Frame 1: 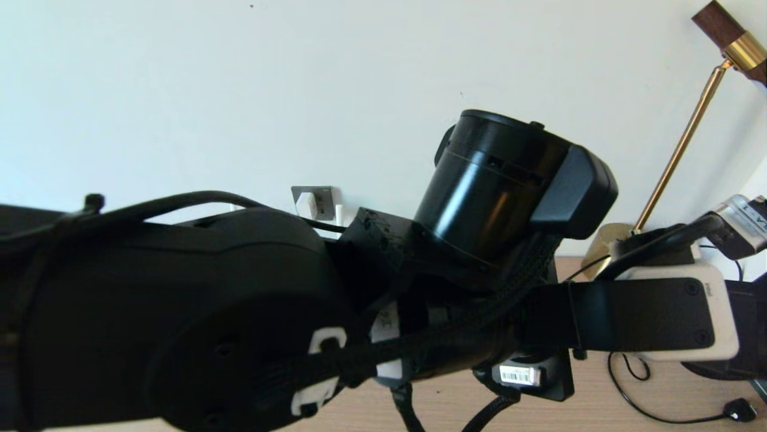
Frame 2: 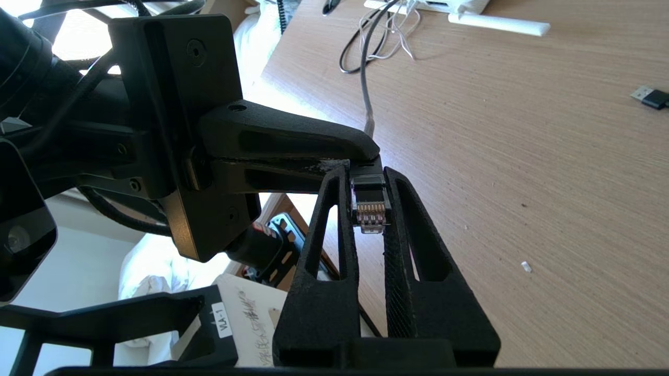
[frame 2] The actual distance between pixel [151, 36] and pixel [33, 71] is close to 73 millimetres.
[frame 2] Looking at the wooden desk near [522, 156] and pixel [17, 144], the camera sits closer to pixel [17, 144].
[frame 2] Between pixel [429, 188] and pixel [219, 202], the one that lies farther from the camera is pixel [429, 188].
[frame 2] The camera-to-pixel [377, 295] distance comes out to 447 millimetres.
